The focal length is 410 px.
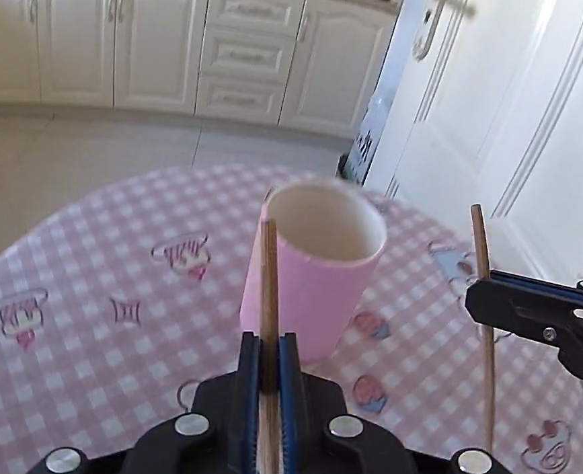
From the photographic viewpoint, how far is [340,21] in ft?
5.299

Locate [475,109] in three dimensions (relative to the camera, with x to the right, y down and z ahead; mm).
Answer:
(330, -226, 667)

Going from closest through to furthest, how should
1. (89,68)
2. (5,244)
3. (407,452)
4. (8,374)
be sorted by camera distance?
(407,452) → (8,374) → (5,244) → (89,68)

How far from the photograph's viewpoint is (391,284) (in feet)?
1.256

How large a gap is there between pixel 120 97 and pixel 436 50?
60.65 inches

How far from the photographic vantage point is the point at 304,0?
1548 millimetres

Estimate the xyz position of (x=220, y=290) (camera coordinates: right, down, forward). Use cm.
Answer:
(-5.7, 4.3, 33.5)

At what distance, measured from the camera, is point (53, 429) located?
213 mm

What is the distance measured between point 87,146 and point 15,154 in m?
0.343

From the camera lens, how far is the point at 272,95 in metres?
1.843

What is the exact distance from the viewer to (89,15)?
148.3 centimetres

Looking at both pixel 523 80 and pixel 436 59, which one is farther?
pixel 436 59

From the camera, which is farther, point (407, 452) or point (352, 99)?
point (352, 99)

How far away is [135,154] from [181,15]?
0.640 metres

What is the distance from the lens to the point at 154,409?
245 mm

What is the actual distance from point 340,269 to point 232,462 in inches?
6.42

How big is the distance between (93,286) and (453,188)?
2.097 ft

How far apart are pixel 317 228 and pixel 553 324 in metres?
0.186

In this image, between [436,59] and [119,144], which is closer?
[436,59]

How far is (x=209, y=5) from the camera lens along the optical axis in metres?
1.534

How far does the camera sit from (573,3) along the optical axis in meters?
0.414

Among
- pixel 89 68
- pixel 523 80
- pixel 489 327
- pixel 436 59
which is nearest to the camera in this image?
pixel 489 327

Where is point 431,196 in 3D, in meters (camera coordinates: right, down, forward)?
(0.280, -0.081, 0.797)
